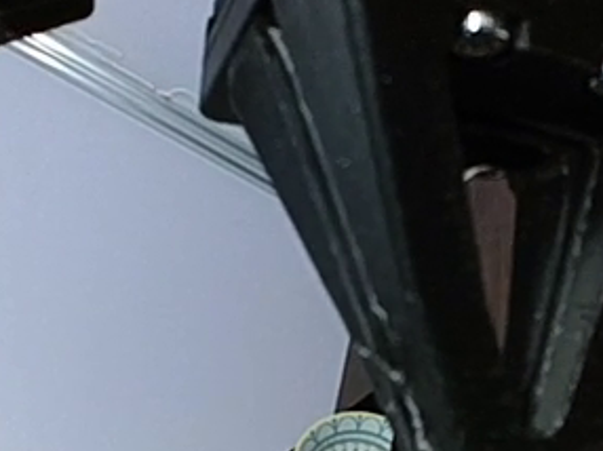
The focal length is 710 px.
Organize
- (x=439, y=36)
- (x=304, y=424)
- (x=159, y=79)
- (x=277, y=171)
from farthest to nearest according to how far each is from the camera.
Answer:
(x=159, y=79), (x=304, y=424), (x=277, y=171), (x=439, y=36)

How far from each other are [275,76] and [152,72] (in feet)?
2.802

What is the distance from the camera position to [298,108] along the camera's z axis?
89 millimetres

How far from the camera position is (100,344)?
0.749 meters

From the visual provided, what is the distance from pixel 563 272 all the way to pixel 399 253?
3.0cm

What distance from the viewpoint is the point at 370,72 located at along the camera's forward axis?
72 mm

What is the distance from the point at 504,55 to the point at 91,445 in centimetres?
69.6

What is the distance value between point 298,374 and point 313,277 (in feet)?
0.467

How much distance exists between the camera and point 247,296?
870mm

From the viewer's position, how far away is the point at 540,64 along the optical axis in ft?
0.257

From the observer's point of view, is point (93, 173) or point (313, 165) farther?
point (93, 173)

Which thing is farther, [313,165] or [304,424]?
[304,424]

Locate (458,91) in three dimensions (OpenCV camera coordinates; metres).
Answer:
(0.019, -0.017, 0.084)

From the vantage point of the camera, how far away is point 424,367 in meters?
0.076

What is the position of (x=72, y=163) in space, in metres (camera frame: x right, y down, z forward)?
(-0.282, -0.081, 0.846)

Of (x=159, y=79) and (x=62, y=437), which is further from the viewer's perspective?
(x=159, y=79)

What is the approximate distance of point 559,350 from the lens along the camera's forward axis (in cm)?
8.6

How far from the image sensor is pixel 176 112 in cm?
92.8

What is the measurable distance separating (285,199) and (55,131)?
0.829 metres

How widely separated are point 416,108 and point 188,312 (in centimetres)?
76.9

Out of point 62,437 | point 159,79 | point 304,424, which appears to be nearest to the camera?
point 62,437

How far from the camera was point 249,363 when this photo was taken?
0.824 meters

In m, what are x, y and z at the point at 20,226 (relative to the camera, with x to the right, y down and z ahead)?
(-0.322, -0.007, 0.772)
